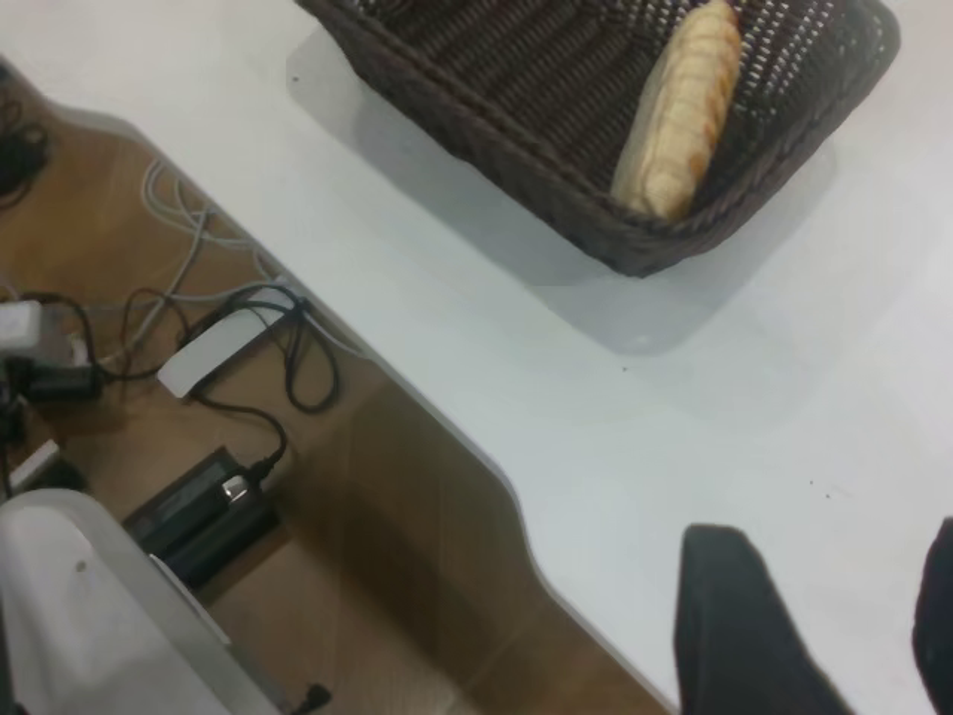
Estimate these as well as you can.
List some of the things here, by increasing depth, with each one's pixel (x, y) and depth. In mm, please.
- bread: [685, 99], 443 mm
- brown wicker basket: [541, 97], 532 mm
- white plastic machine: [93, 624], 709 mm
- black power adapter: [210, 514], 1277 mm
- white power strip: [180, 374], 1408 mm

